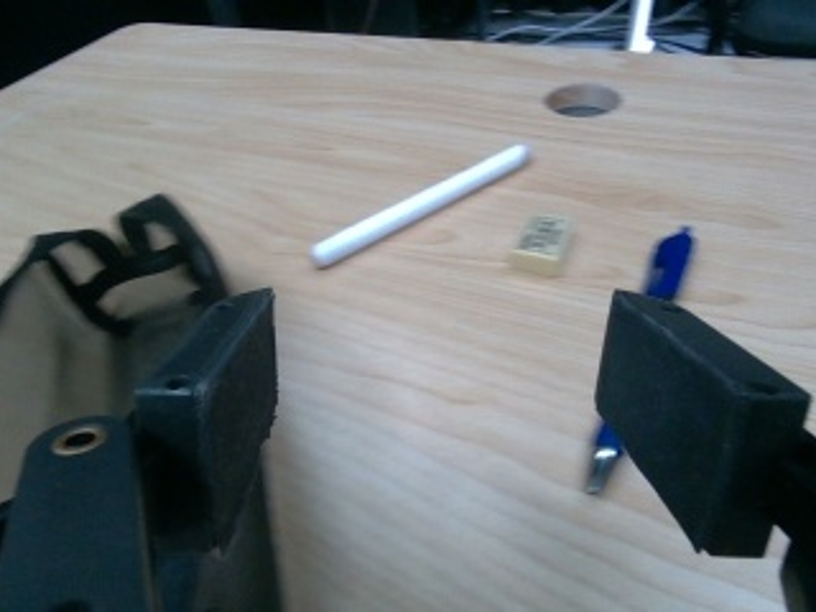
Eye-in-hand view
Turn this picture upside down. Is the blue pen at (677,246) then on the left or right of the white stick-shaped pen at (353,238)? -> left
If a person looks straight into the lens, is the blue pen at (677,246) on their left side relative to the white stick-shaped pen at (353,238)? -> yes
